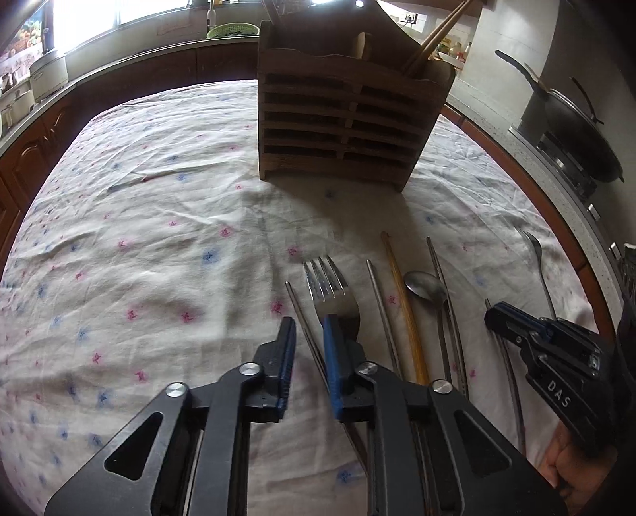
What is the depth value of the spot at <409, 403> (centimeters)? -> About 7 cm.
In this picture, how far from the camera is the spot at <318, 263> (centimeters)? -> 17 cm, roughly.
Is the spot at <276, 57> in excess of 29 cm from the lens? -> no
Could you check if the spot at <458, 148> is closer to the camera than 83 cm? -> yes
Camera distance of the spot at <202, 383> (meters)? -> I'd estimate 0.11 m.
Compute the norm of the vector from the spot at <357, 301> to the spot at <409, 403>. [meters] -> It comes to 0.09 m.
